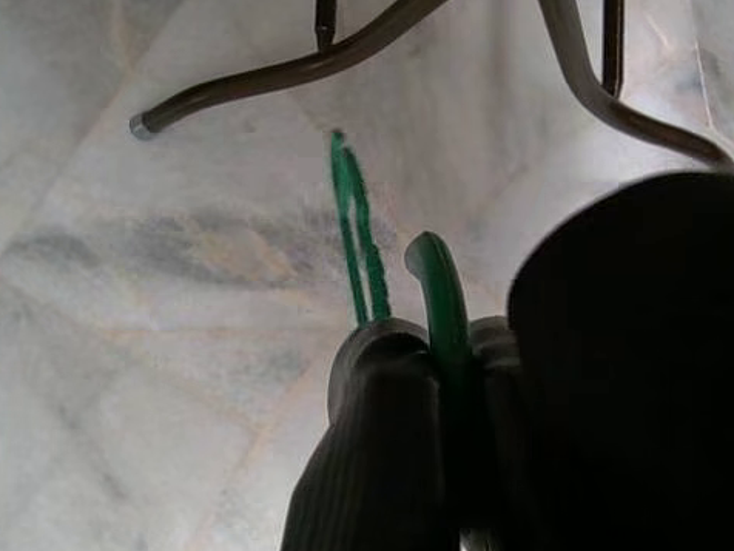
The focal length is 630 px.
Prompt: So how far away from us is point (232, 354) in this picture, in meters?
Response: That's 0.644 m.

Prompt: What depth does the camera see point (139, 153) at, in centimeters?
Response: Looks like 66.0 cm.

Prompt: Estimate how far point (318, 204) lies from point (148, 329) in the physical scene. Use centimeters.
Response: It comes to 21.5 cm.

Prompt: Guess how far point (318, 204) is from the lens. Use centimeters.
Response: Close to 65.6 cm.

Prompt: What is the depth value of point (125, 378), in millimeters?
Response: 644 mm or so.

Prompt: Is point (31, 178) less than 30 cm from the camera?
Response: no

